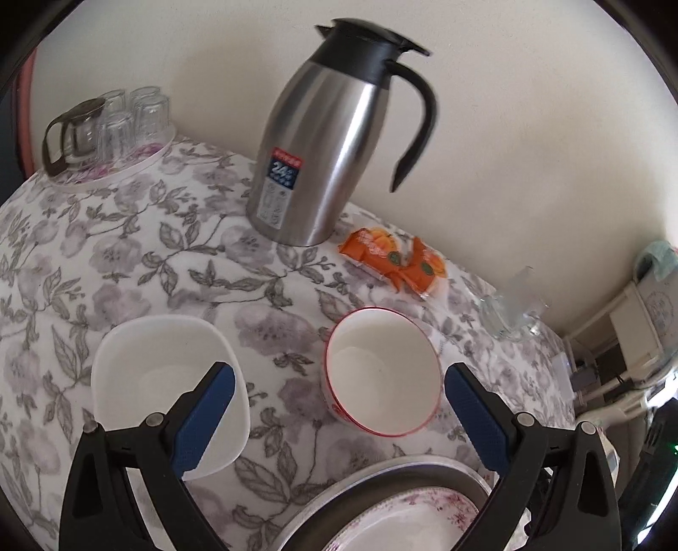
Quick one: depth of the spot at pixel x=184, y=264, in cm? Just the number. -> 24.2
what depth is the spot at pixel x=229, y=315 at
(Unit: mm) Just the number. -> 233
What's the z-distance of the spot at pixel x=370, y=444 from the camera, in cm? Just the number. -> 21.6
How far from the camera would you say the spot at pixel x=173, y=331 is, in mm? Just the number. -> 159
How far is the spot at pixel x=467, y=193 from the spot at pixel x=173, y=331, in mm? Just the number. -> 458
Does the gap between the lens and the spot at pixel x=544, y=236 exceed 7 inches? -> yes
